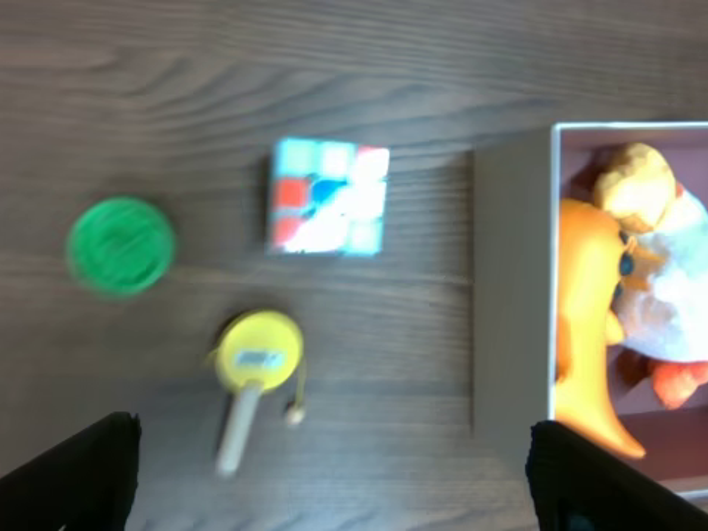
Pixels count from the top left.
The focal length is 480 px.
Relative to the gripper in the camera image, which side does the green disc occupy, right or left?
left
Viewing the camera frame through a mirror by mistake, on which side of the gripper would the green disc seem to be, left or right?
right
